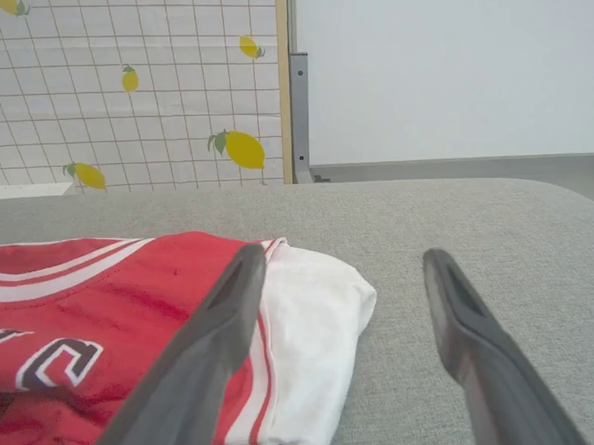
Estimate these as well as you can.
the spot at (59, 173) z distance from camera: 89.0 centimeters
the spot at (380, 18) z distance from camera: 93.2 centimeters
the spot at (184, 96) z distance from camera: 82.0 centimeters
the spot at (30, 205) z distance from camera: 37.9 centimeters
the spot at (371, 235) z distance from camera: 31.3 centimeters
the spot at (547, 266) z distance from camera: 27.9 centimeters
